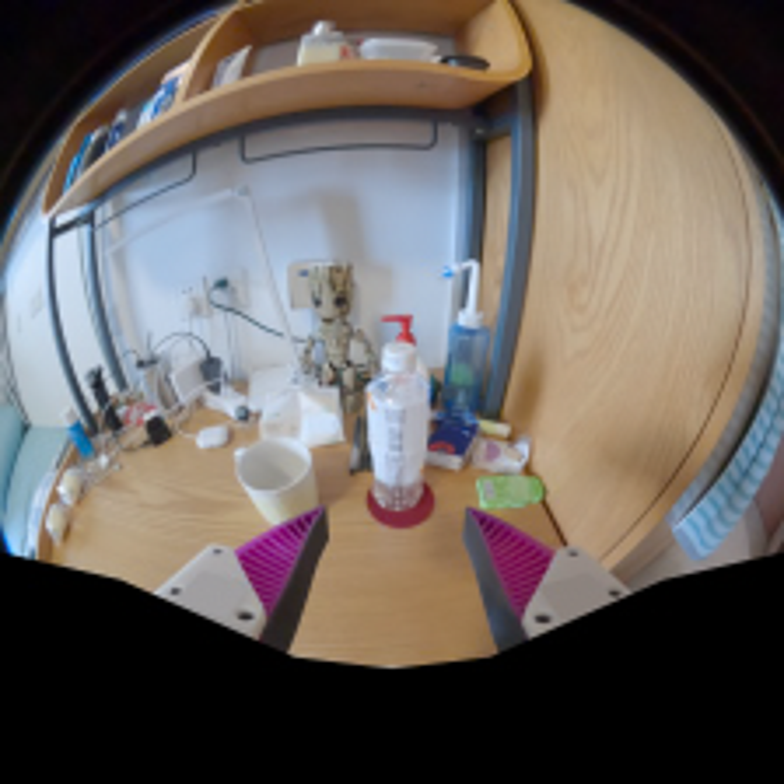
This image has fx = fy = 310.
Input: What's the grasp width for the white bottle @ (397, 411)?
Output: 5.2 cm.
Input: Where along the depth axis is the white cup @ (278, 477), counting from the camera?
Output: 36.8 cm.
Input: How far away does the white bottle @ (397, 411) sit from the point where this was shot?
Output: 26.2 cm.
